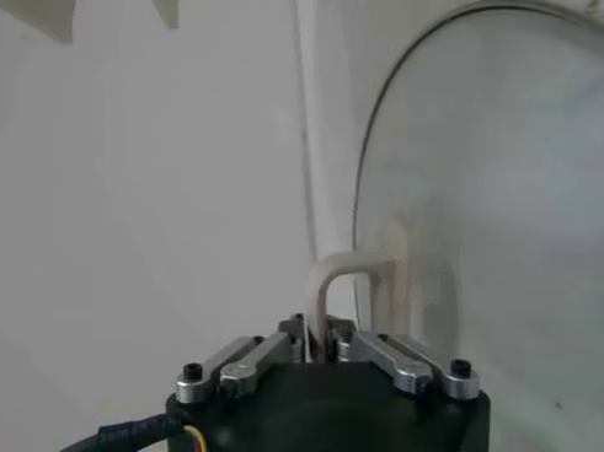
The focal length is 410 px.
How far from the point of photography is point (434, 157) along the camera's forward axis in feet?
0.66

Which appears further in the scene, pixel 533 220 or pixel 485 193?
pixel 485 193

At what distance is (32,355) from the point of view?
1.612 feet

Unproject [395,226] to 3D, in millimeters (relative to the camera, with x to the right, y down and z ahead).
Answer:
(59, 0, 258)

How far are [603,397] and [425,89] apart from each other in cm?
14.9

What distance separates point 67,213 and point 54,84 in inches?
5.94

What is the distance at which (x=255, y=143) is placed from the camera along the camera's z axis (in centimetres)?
50.9

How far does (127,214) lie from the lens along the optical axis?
0.49 metres

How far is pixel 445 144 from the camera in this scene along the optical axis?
0.626ft

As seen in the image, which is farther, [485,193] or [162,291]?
[162,291]

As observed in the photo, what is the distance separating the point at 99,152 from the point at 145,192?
7.1cm

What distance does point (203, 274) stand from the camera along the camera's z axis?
1.693ft

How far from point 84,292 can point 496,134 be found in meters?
0.50

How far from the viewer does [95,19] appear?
462 mm

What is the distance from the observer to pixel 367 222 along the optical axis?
311 millimetres

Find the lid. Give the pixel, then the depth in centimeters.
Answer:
(535, 221), 14.2 centimeters

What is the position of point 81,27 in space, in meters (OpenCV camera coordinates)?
(-0.255, -0.230, 0.460)

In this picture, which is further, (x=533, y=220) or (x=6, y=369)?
(x=6, y=369)
